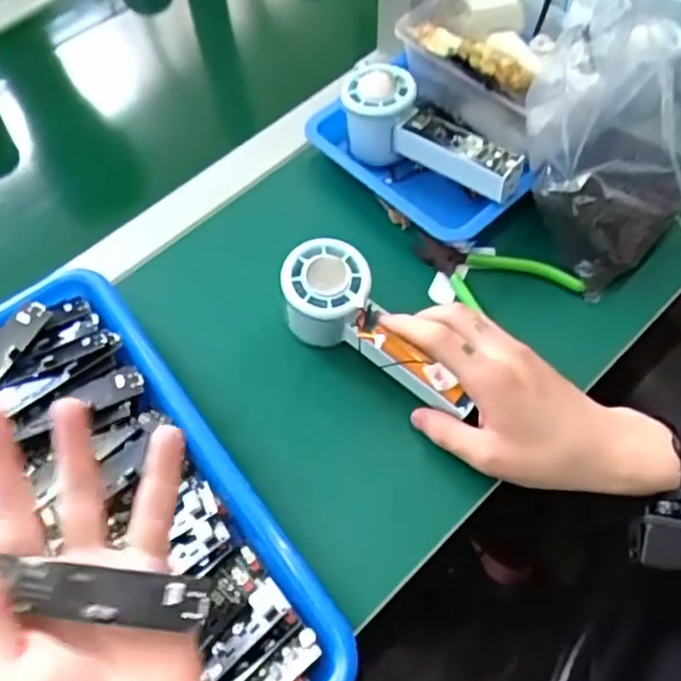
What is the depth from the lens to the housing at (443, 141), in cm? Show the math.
Edges: (342, 104), (525, 156)
Real size parallel to the image plane ≈ 14.8 cm
Apparent size = √((525 − 342)² + (156 − 104)²) = 190 px
Focal length ≈ 650 px
Depth = focal length × real size ÷ apparent size = 650 × 14.8 ÷ 190 = 50.6 cm
